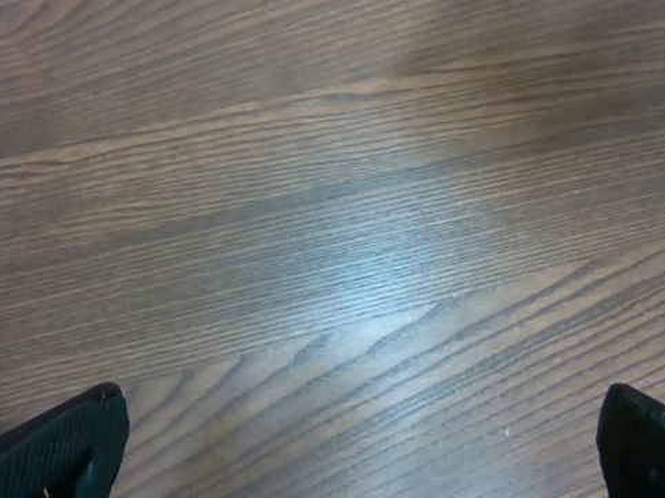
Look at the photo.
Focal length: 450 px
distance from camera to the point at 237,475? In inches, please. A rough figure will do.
10 inches
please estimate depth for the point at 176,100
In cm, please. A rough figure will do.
31 centimetres
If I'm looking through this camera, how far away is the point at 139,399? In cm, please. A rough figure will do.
26 centimetres
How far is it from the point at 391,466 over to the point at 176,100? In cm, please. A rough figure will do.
27 centimetres
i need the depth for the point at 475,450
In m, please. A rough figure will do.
0.25 metres
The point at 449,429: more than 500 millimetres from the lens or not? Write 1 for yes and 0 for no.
0
